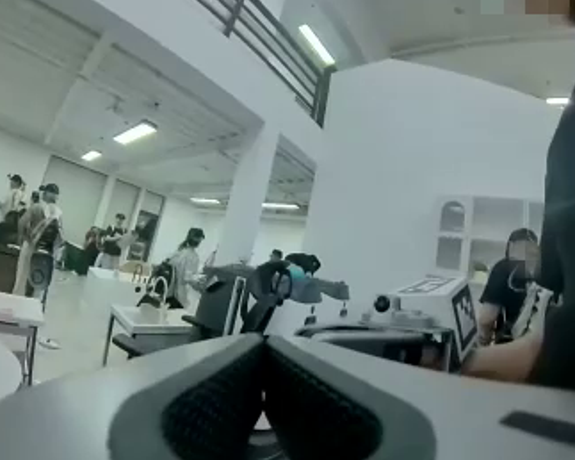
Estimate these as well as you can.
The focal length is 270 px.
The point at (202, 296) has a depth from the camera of 1556 millimetres.
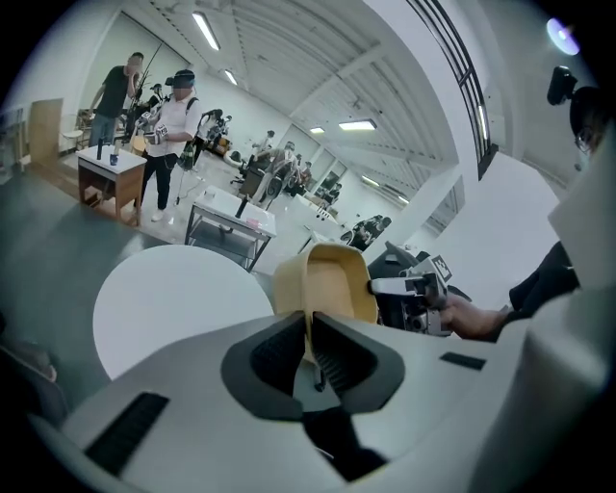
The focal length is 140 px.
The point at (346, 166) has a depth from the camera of 4437 millimetres.
